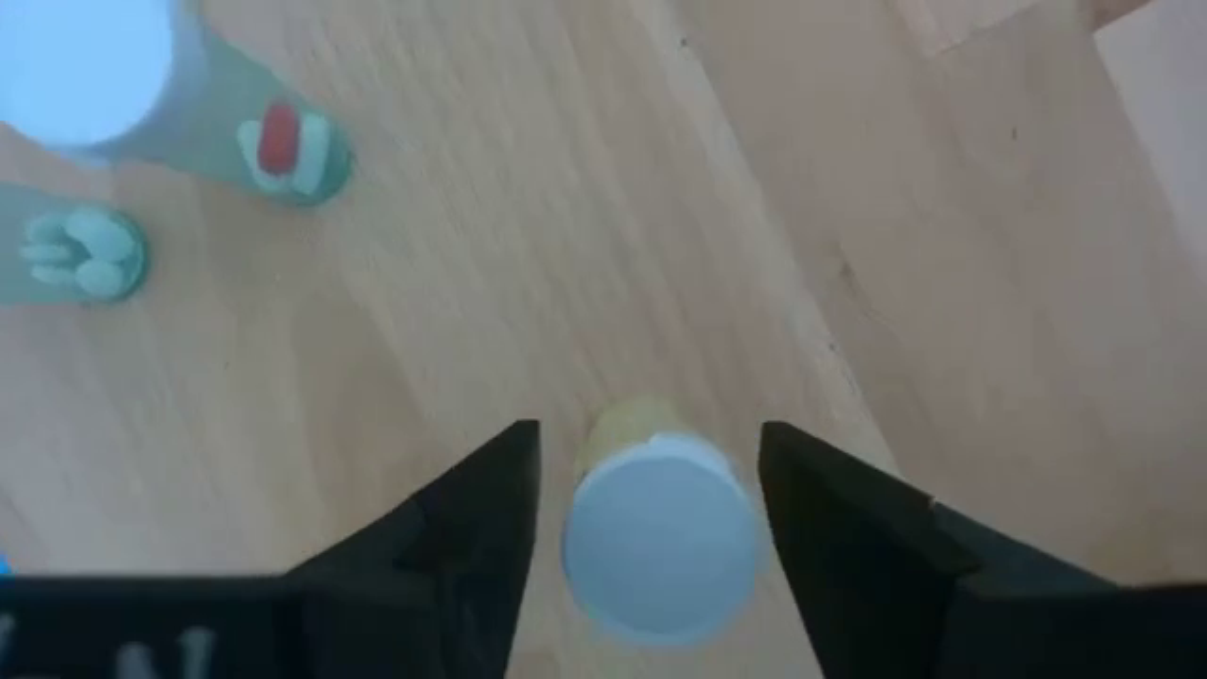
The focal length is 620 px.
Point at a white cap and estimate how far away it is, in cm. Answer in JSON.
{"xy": [657, 532], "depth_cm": 8.1}
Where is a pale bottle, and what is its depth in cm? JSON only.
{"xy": [85, 76], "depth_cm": 7.7}
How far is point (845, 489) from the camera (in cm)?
8.1
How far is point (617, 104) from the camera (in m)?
0.137
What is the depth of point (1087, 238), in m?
0.183
